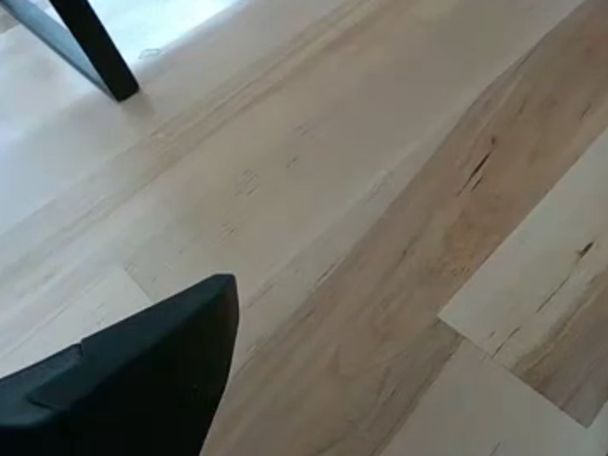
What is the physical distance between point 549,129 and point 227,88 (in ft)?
0.41

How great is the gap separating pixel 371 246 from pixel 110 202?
95 mm

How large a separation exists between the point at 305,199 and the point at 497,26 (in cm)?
10.8

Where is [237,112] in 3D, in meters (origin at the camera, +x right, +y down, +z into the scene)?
(-0.024, -0.044, 0.214)

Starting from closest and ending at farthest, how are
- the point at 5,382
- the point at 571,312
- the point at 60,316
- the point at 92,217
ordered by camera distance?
the point at 5,382 < the point at 571,312 < the point at 60,316 < the point at 92,217

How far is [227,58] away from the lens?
23.8 cm

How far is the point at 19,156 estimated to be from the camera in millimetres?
231

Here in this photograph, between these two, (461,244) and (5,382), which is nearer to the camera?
(5,382)

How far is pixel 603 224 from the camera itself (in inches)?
5.67

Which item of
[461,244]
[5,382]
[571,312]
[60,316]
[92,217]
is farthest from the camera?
[92,217]

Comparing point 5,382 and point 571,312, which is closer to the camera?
point 5,382

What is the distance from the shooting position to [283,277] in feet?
0.54

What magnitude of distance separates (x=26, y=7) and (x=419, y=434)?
298 mm

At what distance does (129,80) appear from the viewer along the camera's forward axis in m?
0.23

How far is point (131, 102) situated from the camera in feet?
0.77

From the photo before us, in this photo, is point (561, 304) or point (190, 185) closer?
point (561, 304)

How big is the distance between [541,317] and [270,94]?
0.437 feet

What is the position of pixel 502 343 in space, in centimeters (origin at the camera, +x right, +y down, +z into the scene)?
(5.0, 2.9, 13.3)

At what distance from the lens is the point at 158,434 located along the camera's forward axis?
84 millimetres

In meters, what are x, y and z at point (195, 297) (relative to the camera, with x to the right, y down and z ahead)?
(-0.018, 0.012, 0.099)

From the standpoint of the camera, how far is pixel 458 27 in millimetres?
213

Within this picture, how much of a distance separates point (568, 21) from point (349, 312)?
0.15 metres

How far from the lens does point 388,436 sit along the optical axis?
0.13 metres
